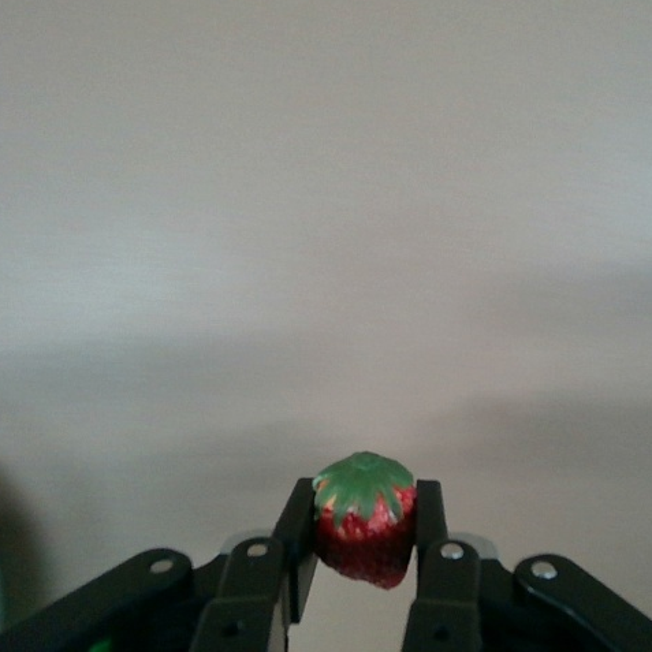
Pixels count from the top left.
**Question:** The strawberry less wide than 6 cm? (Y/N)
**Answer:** Y

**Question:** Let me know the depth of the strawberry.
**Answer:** 13.7 cm

